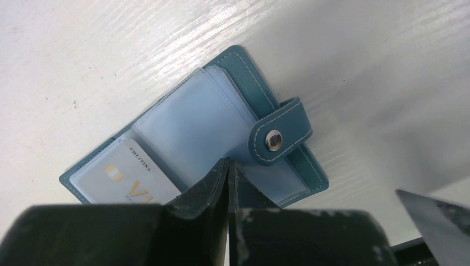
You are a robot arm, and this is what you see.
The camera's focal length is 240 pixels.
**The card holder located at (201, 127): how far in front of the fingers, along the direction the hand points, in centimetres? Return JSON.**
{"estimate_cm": 1.1}

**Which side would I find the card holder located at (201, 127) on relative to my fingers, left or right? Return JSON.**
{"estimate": "left"}

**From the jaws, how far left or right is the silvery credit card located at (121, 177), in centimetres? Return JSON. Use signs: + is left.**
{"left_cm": 6.9}

